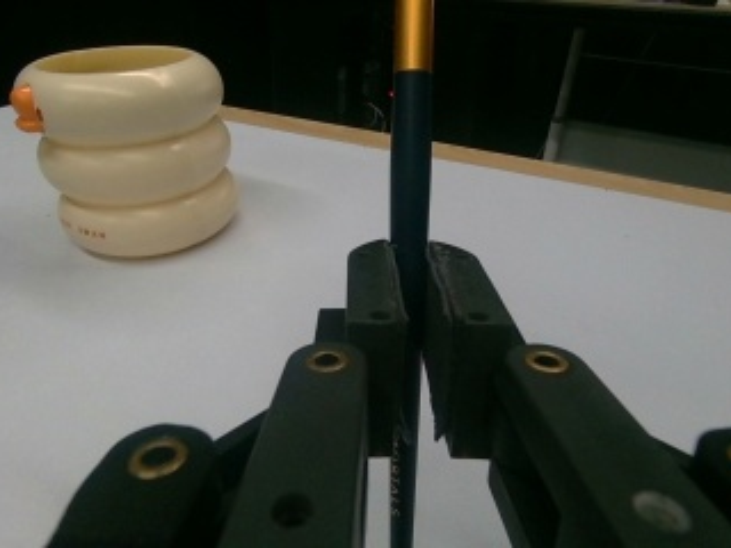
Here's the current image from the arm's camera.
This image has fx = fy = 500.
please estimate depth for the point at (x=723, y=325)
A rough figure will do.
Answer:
231 millimeters
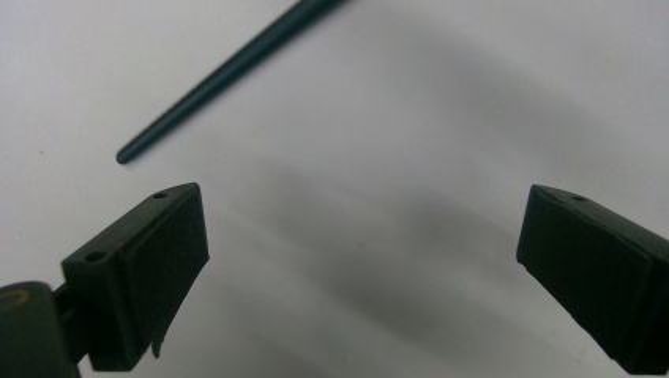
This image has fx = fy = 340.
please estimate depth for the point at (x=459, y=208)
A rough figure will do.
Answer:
122 millimeters
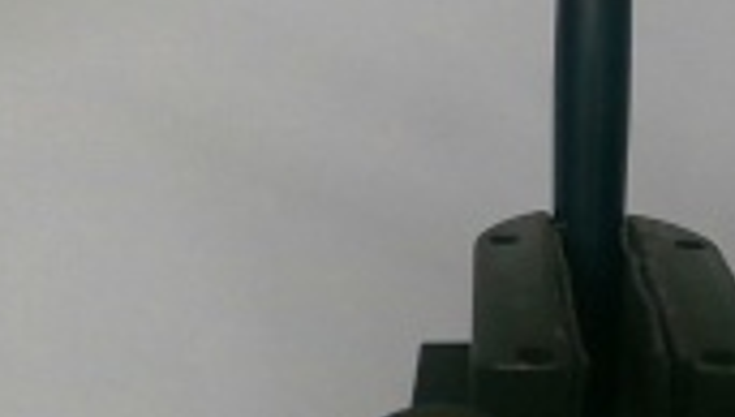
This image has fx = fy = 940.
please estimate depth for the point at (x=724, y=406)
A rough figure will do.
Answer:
66 millimeters
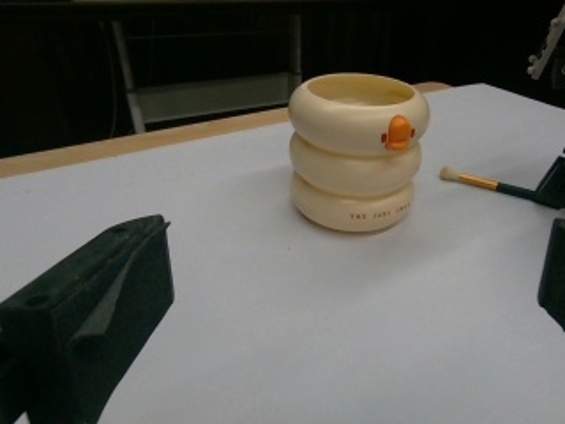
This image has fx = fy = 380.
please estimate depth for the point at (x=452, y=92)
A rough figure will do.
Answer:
595 millimeters
